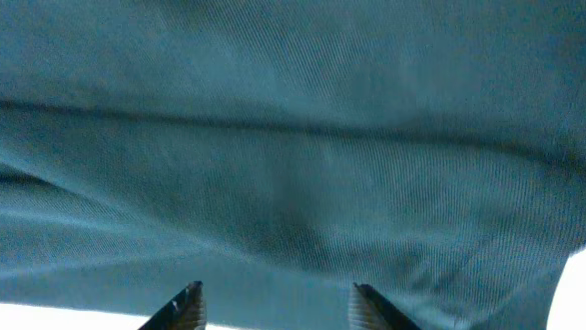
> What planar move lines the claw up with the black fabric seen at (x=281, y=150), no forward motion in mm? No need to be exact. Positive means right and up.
[-2, 30]
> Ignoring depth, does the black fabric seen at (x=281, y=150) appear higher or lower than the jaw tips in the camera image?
higher
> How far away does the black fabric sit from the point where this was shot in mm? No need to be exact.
122
